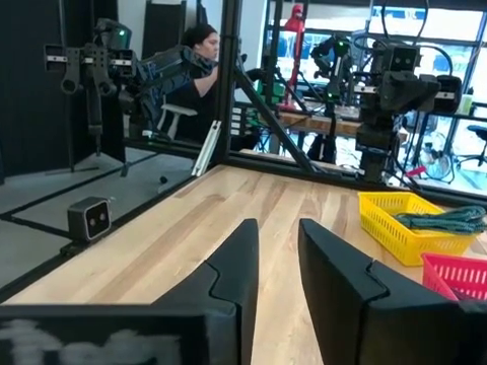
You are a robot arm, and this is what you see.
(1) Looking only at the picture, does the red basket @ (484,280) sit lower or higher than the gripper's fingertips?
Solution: lower
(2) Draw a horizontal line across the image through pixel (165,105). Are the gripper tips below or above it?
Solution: below
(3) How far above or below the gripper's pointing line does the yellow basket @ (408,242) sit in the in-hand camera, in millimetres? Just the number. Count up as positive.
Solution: -176
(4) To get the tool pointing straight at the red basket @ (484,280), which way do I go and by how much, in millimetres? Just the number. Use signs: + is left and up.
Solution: [-255, -184]
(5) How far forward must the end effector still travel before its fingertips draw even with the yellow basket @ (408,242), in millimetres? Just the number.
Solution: 286
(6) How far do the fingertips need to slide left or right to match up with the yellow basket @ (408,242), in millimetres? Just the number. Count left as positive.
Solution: -195
